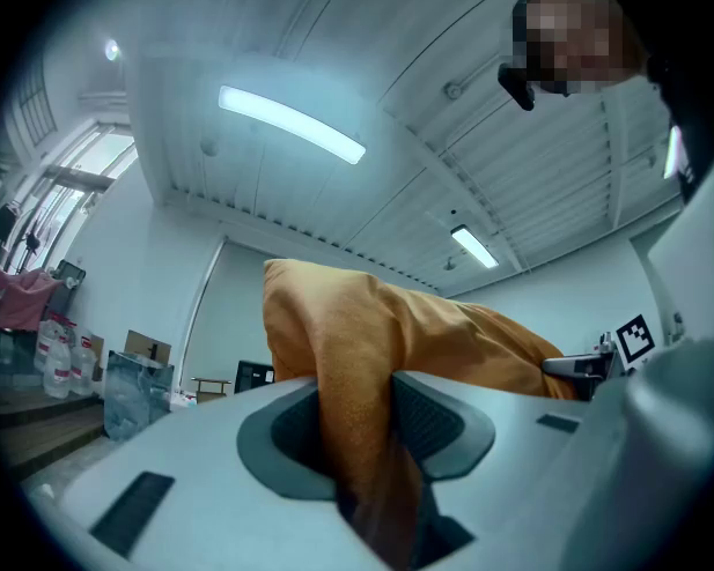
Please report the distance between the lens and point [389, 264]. 3.19m
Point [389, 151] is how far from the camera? 1.36m
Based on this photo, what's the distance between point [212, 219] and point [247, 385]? 2.26m
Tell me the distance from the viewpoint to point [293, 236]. 2.51m
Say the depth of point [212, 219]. 2.00m
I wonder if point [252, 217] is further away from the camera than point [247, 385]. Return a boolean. True
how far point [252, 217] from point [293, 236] 0.66m
